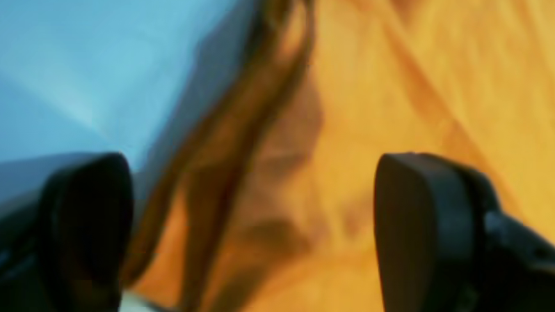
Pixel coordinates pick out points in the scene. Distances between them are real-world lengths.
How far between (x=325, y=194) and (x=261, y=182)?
0.90 inches

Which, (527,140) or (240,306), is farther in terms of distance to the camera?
(527,140)

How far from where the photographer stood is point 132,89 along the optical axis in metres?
0.116

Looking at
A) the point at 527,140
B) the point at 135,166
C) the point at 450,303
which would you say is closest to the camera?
the point at 450,303

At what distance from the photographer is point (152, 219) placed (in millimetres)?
114

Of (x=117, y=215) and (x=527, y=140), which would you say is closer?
(x=117, y=215)

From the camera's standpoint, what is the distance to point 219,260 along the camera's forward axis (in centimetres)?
11.9

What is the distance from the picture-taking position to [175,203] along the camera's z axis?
0.114 m

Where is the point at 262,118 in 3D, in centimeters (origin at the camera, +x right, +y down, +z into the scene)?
(-0.4, -1.0, 12.8)

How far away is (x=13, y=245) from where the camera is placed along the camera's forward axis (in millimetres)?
68

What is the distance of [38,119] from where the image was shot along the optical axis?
10.3 cm

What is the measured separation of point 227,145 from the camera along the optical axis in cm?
12.3

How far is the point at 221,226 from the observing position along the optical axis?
121 mm

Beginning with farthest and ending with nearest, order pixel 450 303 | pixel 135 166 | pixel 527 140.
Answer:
pixel 527 140, pixel 135 166, pixel 450 303

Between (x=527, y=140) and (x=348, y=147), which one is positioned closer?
(x=348, y=147)

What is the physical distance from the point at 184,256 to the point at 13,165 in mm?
45

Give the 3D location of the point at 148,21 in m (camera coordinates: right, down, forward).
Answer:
(-0.032, -0.033, 0.119)

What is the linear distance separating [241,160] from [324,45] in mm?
43

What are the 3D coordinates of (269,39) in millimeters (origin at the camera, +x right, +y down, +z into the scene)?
(-2, -32, 133)

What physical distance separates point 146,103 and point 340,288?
84 mm

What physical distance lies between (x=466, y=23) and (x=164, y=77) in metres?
0.121

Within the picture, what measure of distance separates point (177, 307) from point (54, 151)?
0.163 feet

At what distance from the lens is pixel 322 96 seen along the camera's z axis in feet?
0.448
